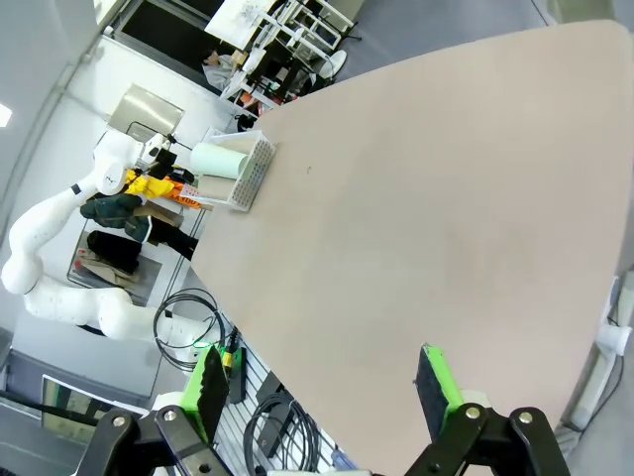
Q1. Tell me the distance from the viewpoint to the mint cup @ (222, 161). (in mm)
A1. 925 millimetres.

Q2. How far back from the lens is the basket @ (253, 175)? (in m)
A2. 0.876 metres.

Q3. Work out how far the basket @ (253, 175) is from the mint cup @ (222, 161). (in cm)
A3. 11.9 centimetres.

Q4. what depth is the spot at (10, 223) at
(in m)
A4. 3.178 metres.

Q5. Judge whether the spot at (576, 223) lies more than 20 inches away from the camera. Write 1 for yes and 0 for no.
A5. 0

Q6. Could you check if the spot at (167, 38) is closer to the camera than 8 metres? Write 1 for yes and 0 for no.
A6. 1

